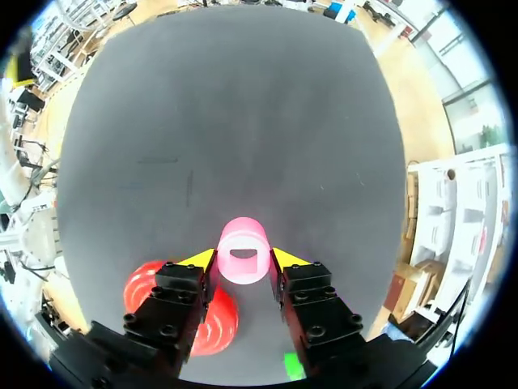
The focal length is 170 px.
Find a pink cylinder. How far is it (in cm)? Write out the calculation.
Location: (244, 232)
Edge pixels: (218, 250), (269, 250)
Span in pixels = 269 - 218 = 51 px
Real span ~ 3.4 cm
Distance from the camera = focal length * real span / span in pixels = 170 * 3.4 / 51 = 11.3 cm
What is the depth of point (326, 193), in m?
0.195
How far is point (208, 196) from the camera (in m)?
0.193
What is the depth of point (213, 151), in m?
0.193
